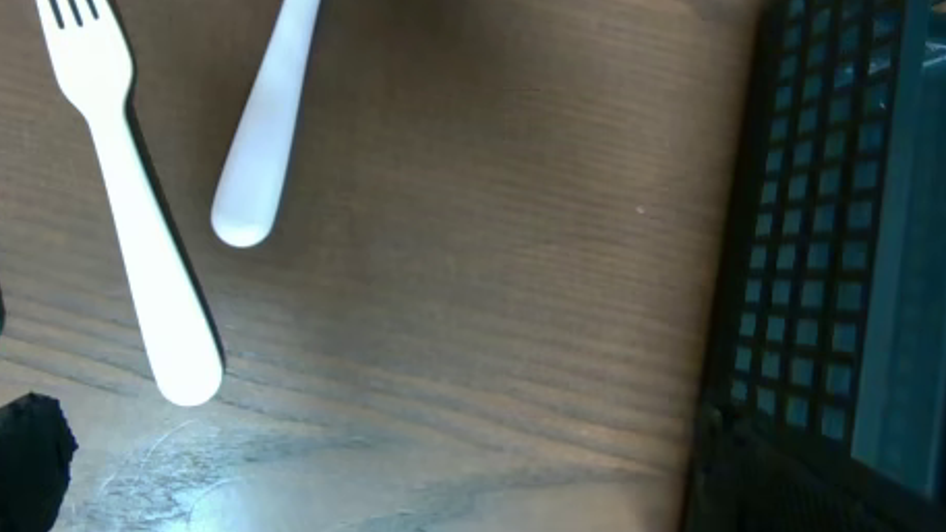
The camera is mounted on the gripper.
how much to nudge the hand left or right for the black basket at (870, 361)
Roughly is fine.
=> It's 5 inches right.
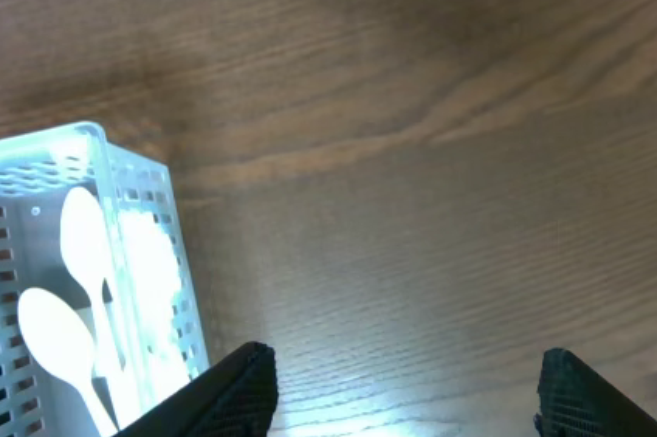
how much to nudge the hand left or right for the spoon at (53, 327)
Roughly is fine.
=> It's 8 inches left.
